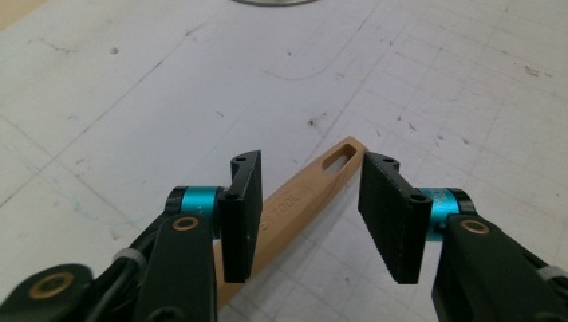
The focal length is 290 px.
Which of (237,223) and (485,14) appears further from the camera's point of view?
(485,14)

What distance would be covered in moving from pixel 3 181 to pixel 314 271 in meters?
0.181

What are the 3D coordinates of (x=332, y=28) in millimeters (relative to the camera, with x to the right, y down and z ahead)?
(35, -96, 210)

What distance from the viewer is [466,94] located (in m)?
0.180

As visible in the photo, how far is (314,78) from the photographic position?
190 millimetres

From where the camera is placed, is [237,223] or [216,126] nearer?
[237,223]

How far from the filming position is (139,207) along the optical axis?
0.155m

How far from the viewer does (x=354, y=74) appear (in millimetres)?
190

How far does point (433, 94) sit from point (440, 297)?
14.5cm

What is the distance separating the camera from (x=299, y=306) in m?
0.132

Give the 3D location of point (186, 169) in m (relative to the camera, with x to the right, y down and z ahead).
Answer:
(-0.055, 0.005, 0.164)

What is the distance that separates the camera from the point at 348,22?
212mm

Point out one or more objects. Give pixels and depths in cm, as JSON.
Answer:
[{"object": "wooden handle", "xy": [304, 201], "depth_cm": 13.0}]

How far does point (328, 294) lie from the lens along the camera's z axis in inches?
5.26

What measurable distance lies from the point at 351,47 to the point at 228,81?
0.088m

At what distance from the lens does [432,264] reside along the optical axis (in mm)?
128

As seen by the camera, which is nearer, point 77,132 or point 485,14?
point 77,132

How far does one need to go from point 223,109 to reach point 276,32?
74mm
